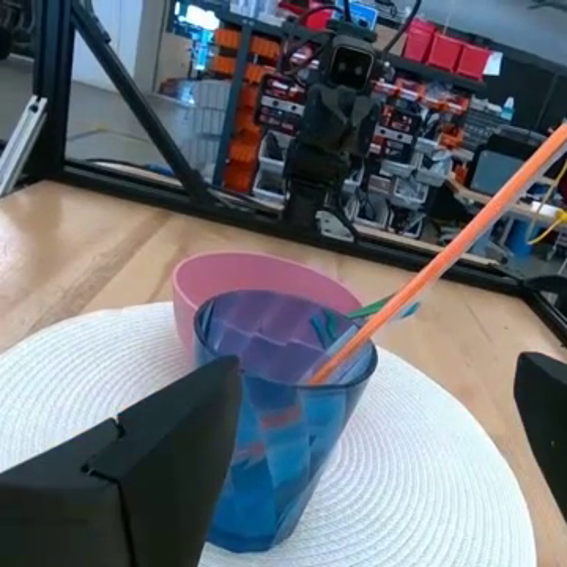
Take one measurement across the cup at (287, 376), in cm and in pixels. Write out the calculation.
Physical size ≈ 12.1 cm
Endpoints: (282, 295), (297, 523)
Size in the image = sqrt((297 - 282)^2 + (523 - 295)^2) = 228 px
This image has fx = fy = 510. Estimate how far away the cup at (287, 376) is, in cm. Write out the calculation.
Distance from the camera = focal length * physical size / size in the image = 510 * 12.1 / 228 = 27.1 cm
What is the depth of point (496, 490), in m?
0.36
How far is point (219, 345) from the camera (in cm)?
26.6
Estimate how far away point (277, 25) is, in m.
2.46
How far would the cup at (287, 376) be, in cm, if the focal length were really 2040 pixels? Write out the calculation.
Distance from the camera = focal length * physical size / size in the image = 2040 * 12.1 / 228 = 108.3 cm
